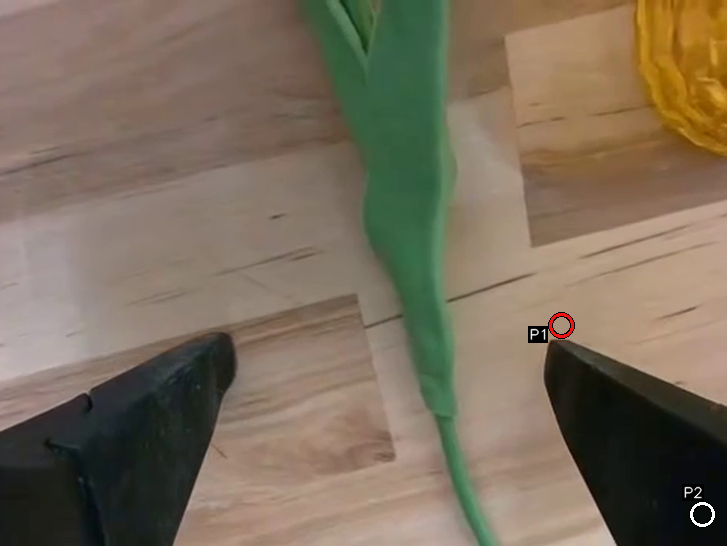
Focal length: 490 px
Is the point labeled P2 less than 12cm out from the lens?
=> Yes
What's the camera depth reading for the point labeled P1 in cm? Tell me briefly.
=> That's 9.9cm.
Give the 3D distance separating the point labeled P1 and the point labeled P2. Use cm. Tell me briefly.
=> Best guess: 3.9cm.
